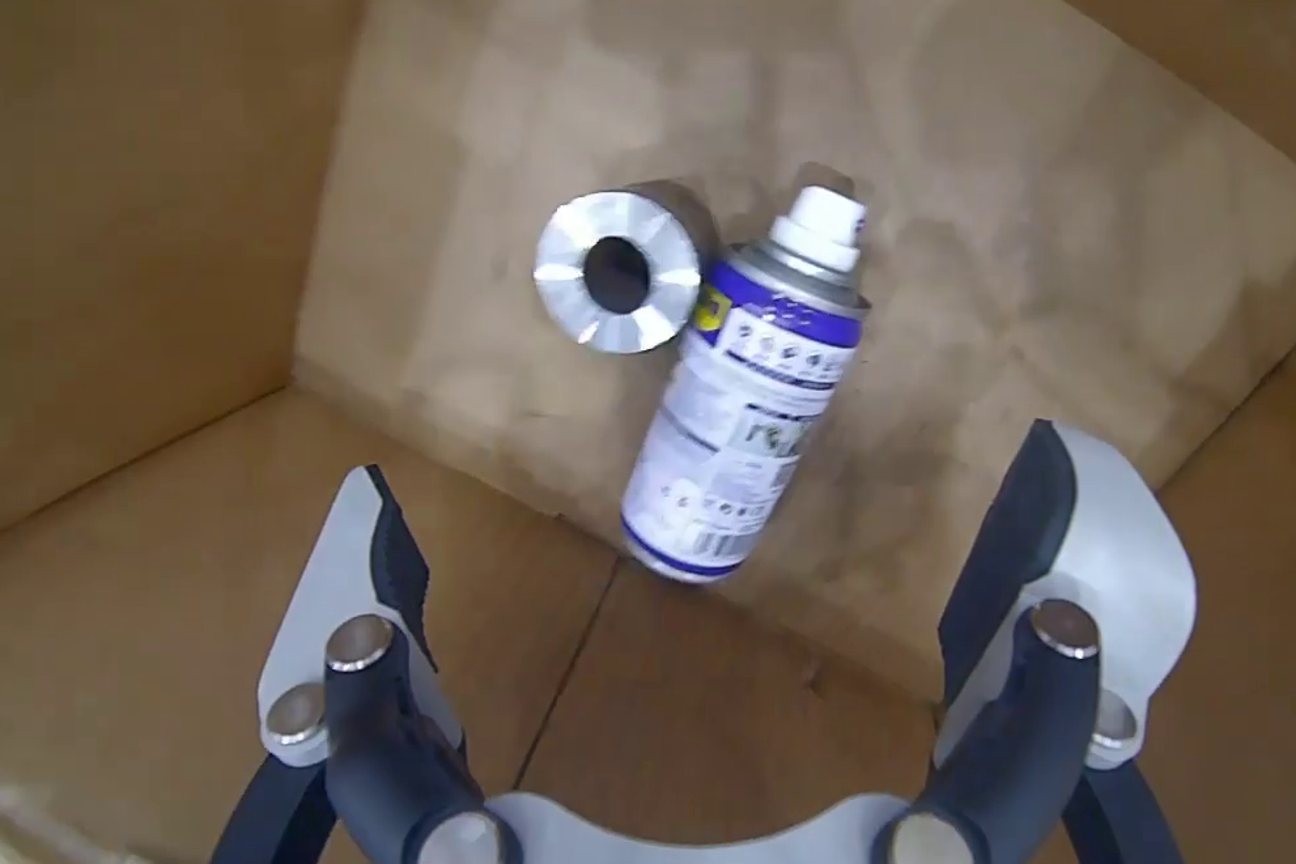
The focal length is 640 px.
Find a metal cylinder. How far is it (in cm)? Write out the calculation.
Location: (620, 260)
Opposite edges: (611, 190), (642, 351)
Size in pixels = sqrt((642 - 611)**2 + (351 - 190)**2) = 164 px
True size ~ 4.4 cm
Depth = focal length * true size / size in pixels = 640 * 4.4 / 164 = 17.2 cm
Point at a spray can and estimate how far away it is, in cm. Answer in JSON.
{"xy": [772, 337], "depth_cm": 16.7}
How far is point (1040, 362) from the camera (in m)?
0.20
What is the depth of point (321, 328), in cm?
23.4
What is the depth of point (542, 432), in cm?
23.7
